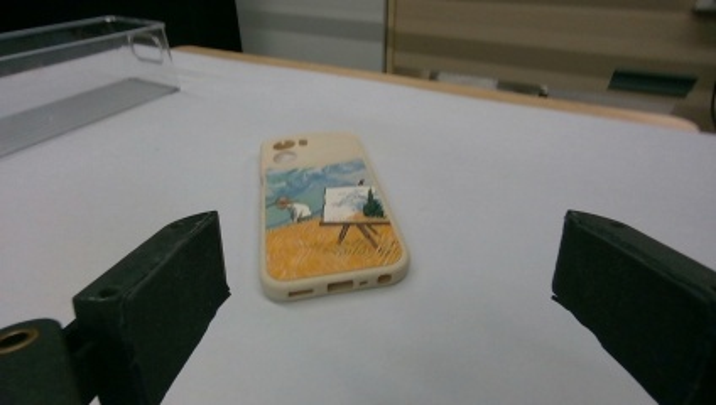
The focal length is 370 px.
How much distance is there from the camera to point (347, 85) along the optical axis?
17.66 inches

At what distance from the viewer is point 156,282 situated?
2.52 inches

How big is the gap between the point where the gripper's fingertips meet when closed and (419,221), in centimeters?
13.0

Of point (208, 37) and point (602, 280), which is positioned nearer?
point (602, 280)

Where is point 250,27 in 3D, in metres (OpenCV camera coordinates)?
(-0.500, -0.819, 1.715)

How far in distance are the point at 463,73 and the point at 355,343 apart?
1454 millimetres

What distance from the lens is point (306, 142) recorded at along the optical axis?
1.014ft

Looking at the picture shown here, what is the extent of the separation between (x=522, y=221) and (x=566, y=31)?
1.261 m

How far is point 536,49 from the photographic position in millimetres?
1272

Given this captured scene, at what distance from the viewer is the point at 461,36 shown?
53.52 inches

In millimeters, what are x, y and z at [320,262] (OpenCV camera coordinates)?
(-20, 32, 193)

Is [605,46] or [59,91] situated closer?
[59,91]

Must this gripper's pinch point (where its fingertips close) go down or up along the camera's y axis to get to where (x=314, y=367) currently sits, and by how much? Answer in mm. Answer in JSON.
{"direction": "down", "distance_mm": 65}

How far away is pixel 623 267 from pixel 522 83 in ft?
4.859

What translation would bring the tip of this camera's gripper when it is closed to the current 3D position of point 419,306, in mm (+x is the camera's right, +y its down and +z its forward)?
(23, 46, 73)

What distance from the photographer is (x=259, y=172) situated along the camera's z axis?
0.287 metres

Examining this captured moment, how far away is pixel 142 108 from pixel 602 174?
0.443 metres

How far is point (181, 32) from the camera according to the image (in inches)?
51.21

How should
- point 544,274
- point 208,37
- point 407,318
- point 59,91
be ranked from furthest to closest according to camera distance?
point 208,37, point 59,91, point 544,274, point 407,318

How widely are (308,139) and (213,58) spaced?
0.338 meters

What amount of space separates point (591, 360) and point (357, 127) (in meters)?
0.261

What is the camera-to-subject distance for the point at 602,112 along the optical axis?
422 millimetres

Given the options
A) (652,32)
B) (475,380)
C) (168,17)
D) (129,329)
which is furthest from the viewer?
(168,17)

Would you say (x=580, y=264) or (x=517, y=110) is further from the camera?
(x=517, y=110)

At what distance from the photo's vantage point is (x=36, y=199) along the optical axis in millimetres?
258

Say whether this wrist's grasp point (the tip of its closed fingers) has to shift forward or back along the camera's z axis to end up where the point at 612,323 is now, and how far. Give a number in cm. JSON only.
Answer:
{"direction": "back", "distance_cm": 3.8}

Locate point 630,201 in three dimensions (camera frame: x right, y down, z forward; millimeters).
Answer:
(191, 0, 254)
